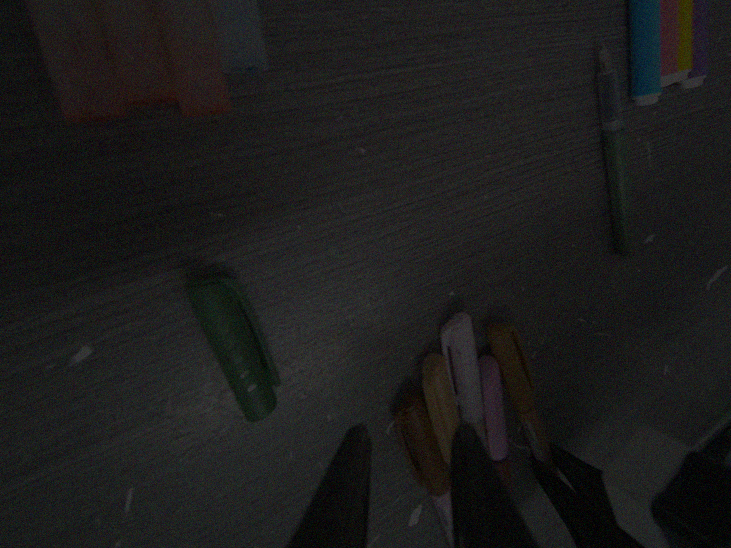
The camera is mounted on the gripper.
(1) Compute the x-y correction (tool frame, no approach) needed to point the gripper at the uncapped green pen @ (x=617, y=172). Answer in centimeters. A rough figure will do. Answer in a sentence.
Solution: The sideways and vertical offset from the gripper's axis to the uncapped green pen @ (x=617, y=172) is 13 cm right and 1 cm up.
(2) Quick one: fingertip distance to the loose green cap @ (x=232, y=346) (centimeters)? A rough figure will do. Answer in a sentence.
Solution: Distance from the claw tips to the loose green cap @ (x=232, y=346) is estimated at 8 cm.
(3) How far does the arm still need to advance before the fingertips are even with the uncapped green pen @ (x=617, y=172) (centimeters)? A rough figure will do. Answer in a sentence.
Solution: The forward distance from the fingertips along the gripper's axis to the uncapped green pen @ (x=617, y=172) is 16 cm.
